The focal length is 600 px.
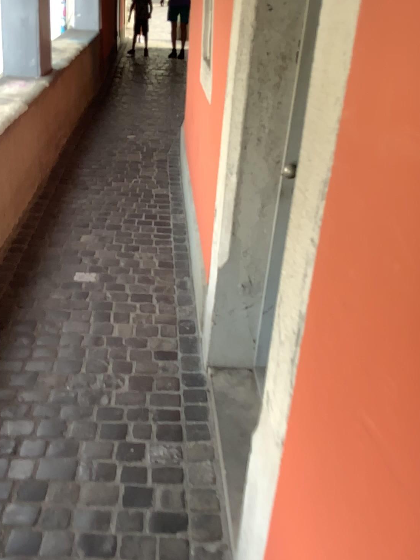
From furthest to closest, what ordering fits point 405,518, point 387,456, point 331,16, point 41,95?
point 41,95
point 331,16
point 387,456
point 405,518

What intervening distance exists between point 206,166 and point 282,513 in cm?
211

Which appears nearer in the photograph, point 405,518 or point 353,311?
point 405,518

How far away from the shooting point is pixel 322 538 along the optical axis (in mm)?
851

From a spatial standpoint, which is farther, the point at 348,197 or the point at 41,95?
the point at 41,95

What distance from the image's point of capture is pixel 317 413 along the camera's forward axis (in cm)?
92

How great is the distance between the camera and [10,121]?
319cm

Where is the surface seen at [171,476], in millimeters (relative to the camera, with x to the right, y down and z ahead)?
(-121, 625, 1913)

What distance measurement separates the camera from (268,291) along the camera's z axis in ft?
7.23

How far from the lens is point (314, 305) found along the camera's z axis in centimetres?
94

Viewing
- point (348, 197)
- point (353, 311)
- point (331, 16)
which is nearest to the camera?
point (353, 311)

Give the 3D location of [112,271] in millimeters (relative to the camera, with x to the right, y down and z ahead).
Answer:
(-501, -42, 3061)

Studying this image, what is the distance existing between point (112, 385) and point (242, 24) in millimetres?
1349

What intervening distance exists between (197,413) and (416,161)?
174 centimetres

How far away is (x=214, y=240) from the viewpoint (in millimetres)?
2452

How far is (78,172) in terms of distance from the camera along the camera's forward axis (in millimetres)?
4418

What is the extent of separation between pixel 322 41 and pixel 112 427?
1.54 m

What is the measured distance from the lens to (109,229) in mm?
3540

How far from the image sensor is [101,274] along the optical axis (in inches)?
119

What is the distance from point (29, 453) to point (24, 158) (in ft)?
6.93

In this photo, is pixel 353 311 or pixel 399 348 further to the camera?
pixel 353 311

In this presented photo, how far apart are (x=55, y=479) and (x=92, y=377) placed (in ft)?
1.70

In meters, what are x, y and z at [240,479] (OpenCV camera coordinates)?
(0.09, 0.62, 1.88)
